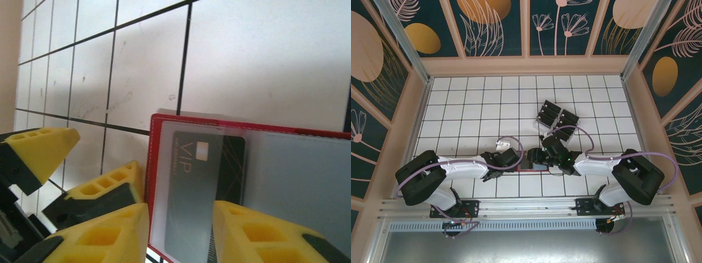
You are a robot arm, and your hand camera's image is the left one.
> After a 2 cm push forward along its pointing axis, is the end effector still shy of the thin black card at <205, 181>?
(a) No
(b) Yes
b
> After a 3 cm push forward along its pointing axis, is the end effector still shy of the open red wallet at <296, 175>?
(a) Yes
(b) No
b
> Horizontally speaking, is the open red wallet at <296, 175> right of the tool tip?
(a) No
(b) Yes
b
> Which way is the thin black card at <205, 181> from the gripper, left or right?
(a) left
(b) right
b
